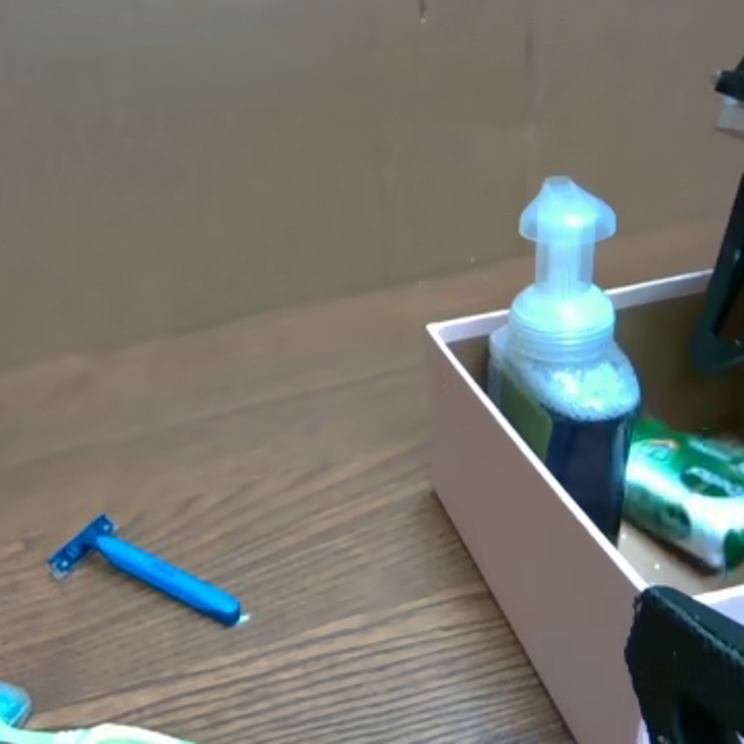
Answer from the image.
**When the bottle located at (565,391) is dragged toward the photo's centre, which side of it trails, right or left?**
right

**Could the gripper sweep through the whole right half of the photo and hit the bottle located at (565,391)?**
yes

